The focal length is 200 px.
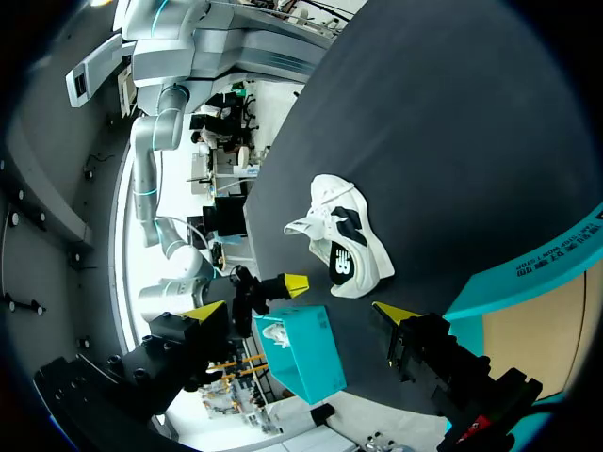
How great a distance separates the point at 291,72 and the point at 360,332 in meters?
1.02

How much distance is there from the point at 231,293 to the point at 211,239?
9.894 ft

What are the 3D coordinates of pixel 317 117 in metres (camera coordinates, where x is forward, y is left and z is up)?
(0.500, -0.053, 0.323)

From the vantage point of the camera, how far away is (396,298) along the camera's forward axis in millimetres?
345

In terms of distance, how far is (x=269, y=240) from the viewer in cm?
89.4

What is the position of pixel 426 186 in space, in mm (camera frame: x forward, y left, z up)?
(274, -209, 72)

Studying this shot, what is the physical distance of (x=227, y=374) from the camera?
6.768 feet

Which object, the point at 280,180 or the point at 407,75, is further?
the point at 280,180

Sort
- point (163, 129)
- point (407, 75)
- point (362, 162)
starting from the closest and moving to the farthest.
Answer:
point (407, 75) → point (362, 162) → point (163, 129)

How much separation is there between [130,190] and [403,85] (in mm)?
4295

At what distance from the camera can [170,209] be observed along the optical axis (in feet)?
9.90

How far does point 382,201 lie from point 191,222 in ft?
10.84

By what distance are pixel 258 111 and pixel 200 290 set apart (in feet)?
12.28

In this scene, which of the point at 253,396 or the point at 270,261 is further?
the point at 253,396

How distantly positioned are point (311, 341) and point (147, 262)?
3.37 meters

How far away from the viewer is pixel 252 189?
3.477 ft

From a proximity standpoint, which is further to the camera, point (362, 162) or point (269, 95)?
point (269, 95)

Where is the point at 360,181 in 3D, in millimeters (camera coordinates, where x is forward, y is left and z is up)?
(403, -130, 106)

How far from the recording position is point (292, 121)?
0.62 metres

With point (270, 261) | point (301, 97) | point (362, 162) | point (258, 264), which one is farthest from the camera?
point (258, 264)

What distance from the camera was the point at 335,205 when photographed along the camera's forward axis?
0.38 m

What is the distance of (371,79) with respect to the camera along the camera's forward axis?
318 millimetres

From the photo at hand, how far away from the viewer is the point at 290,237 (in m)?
0.71
